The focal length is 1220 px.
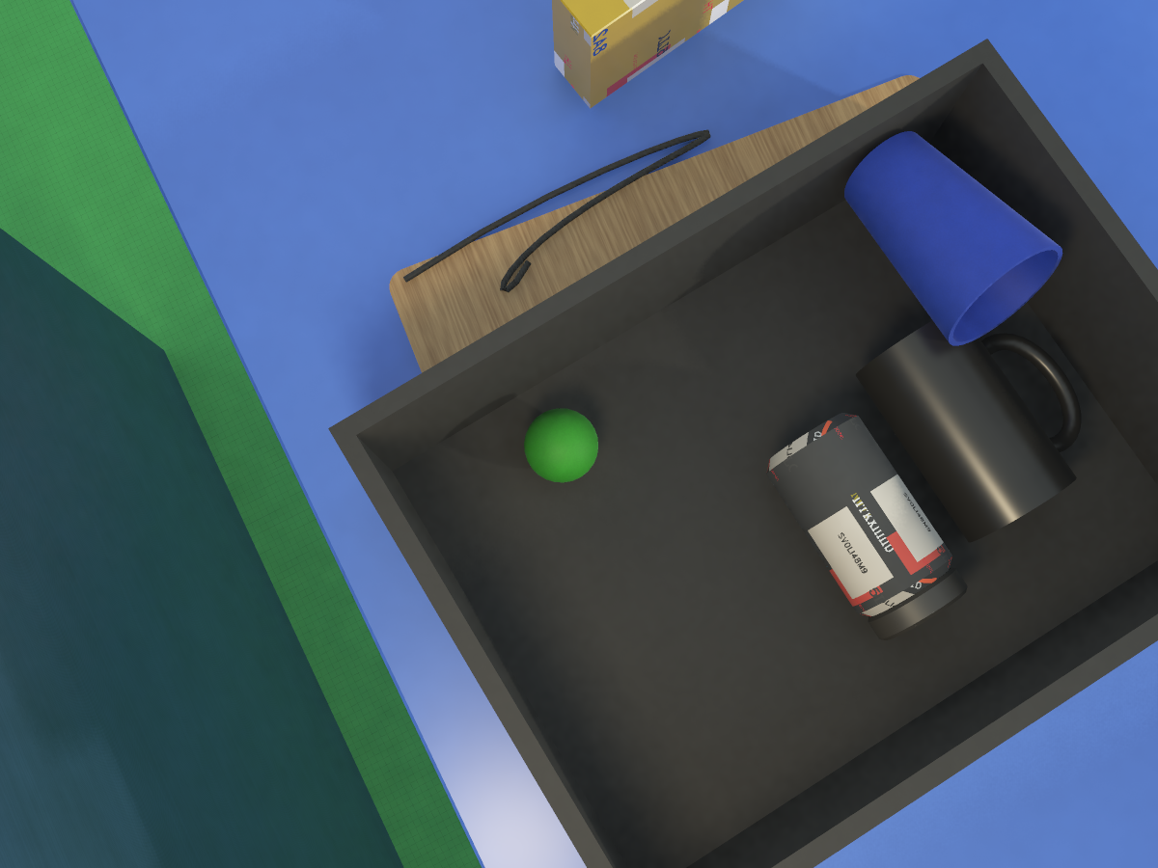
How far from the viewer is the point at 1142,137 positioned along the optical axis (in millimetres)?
762

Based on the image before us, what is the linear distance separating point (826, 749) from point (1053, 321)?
28.5 cm

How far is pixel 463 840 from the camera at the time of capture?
149.7 centimetres

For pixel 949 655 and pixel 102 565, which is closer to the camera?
pixel 949 655

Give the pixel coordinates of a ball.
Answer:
(561, 445)

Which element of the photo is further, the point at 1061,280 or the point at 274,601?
the point at 274,601

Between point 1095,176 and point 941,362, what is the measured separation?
0.20 m

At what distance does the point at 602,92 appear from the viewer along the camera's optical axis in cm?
75.6

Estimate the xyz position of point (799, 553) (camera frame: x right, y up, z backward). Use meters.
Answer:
(0.129, -0.070, -0.710)

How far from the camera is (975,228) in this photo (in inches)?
24.30

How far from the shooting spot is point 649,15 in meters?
0.70

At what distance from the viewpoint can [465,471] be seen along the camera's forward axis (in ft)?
2.36

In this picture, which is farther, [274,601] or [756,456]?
[274,601]

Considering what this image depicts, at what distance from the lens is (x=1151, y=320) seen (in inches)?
24.79

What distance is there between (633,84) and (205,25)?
0.907ft

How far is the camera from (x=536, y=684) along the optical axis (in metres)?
0.70

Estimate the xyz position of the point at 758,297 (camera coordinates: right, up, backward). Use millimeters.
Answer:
(109, 83, -738)

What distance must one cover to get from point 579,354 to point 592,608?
0.15 meters

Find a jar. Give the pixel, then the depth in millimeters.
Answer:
(866,526), 652 millimeters
